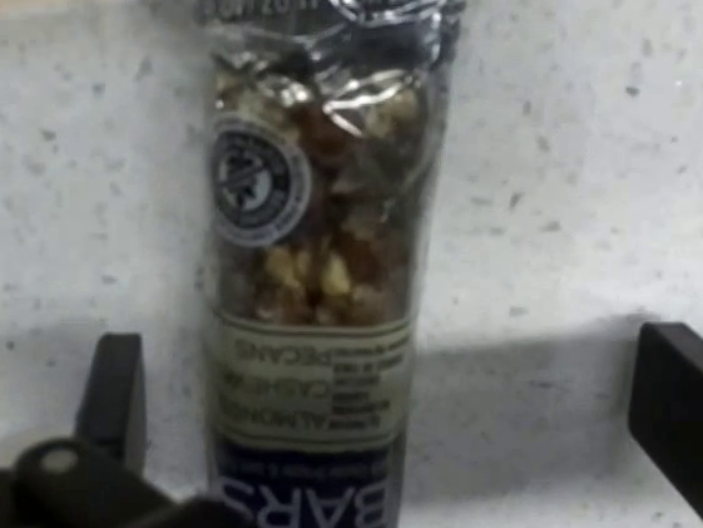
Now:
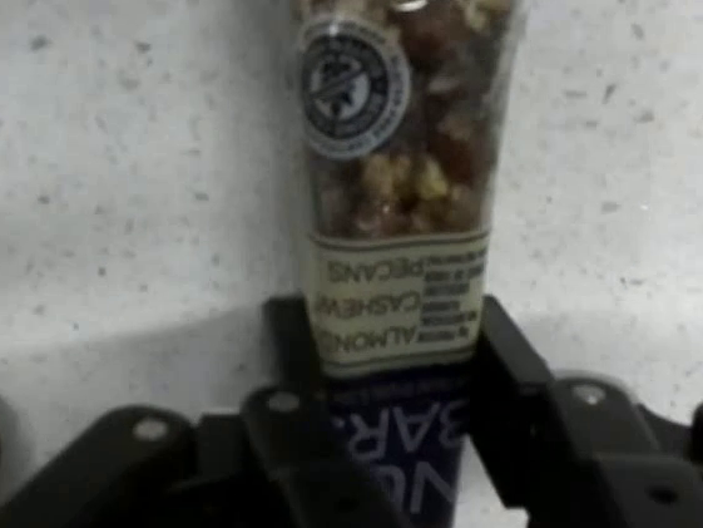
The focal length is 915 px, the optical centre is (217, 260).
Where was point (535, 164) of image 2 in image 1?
[441, 266]
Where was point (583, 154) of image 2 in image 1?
[489, 259]
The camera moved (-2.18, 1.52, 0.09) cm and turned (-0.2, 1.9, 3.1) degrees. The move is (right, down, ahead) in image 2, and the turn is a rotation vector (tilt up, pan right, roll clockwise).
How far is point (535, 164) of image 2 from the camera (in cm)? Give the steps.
In image 1: (441, 266)
Lens distortion: small
With the camera's turn undone = (441, 266) rotated by (0.2, -1.9, -3.1) degrees = (409, 252)
Parallax in x = 409 - 535 = -126 px
Pixels from centre = 409 - 217 = 192 px
Depth = (focal length * move right - pixels from centre * move ahead) / parallax = (915 * (-2.18) - 192 * 0.09) / (-126) = (-1994.7 - 17.28) / (-126) = -2011.98 / (-126) = 16.0 cm
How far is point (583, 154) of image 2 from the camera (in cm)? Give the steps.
In image 1: (489, 259)
Lens distortion: small
With the camera's turn undone = (489, 259) rotated by (0.2, -1.9, -3.1) degrees = (456, 242)
Parallax in x = 456 - 583 = -127 px
Pixels from centre = 456 - 217 = 239 px
Depth = (focal length * move right - pixels from centre * move ahead) / parallax = (915 * (-2.18) - 239 * 0.09) / (-127) = (-1994.7 - 21.51) / (-127) = -2016.21 / (-127) = 15.9 cm
